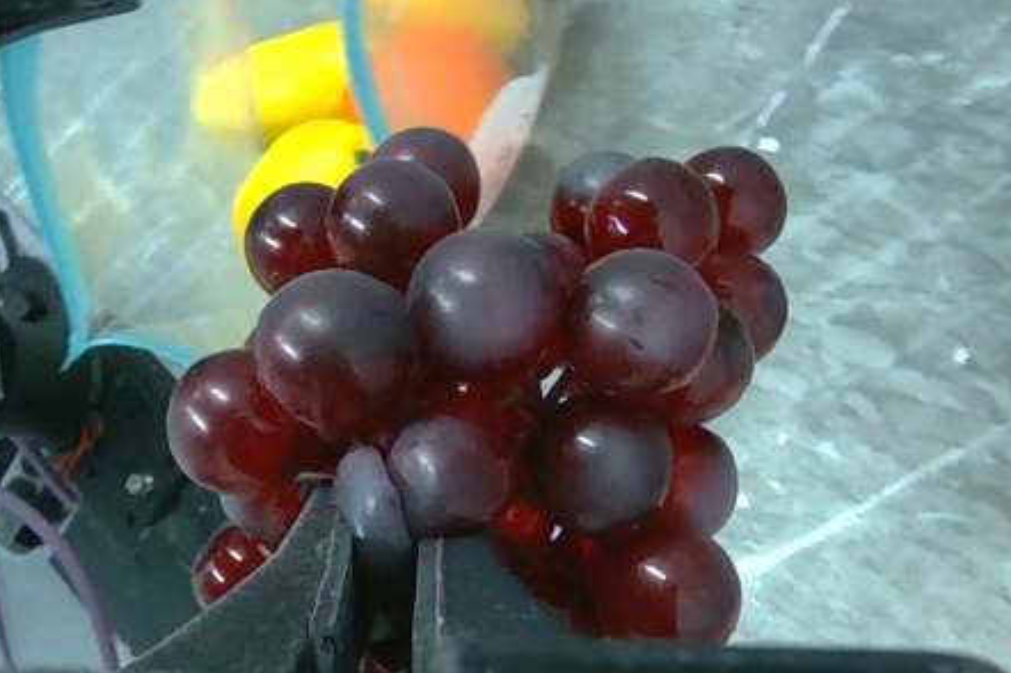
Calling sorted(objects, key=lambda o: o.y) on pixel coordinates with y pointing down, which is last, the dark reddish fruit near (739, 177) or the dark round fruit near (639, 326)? the dark round fruit
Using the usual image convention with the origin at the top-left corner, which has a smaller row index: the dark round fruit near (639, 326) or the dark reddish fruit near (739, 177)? the dark reddish fruit
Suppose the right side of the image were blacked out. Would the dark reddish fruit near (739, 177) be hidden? yes
